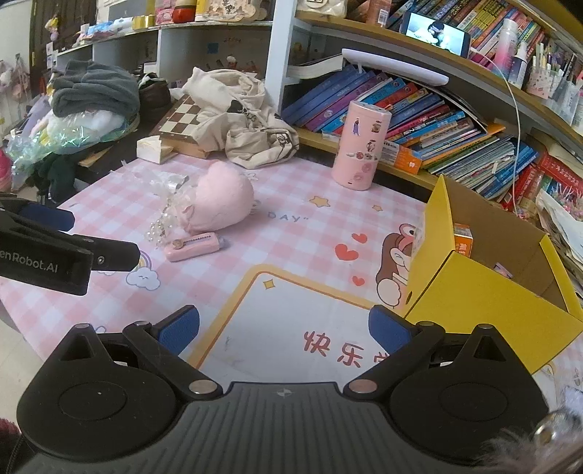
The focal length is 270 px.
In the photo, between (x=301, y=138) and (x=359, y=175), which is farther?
(x=301, y=138)

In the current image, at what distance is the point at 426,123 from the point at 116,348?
65.8cm

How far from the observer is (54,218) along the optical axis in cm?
17.2

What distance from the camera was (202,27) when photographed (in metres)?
0.667

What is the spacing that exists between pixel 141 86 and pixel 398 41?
594 mm

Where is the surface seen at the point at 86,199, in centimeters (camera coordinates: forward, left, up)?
(38.2, 33.8, 7.5)

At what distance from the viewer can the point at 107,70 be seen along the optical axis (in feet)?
1.438

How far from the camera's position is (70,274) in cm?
8.8

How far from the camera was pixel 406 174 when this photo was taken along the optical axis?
21.27 inches

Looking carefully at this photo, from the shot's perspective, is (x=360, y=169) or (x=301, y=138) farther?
(x=301, y=138)

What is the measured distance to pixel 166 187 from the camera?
1.303 feet

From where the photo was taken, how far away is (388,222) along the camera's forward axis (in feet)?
1.469

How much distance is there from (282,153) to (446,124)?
387mm

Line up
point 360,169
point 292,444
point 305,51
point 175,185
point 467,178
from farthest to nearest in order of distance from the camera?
point 305,51 → point 467,178 → point 360,169 → point 175,185 → point 292,444

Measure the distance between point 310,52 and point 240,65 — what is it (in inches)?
9.85

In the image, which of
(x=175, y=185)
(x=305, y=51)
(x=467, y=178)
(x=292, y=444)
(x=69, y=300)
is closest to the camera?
(x=292, y=444)

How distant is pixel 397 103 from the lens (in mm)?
522

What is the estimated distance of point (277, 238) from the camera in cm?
37.3

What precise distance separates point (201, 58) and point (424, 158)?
80.5cm

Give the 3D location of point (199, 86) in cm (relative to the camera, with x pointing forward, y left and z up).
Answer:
(46.6, 16.2, 31.3)

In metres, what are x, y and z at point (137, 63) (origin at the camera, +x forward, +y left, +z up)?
(0.879, 0.624, 0.783)

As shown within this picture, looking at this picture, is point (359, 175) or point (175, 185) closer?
point (175, 185)

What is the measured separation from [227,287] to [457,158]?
58.3 cm
